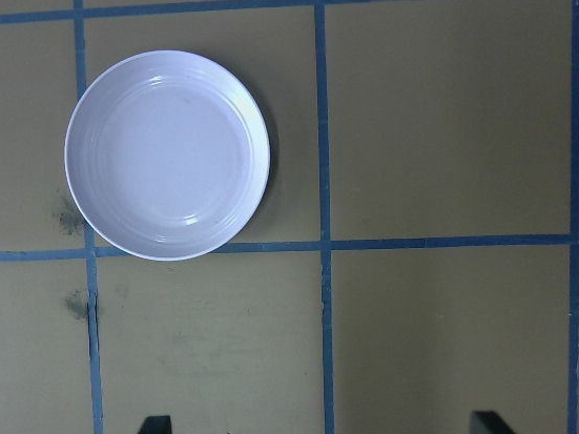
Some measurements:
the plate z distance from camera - 0.48 m.
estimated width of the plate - 0.20 m.
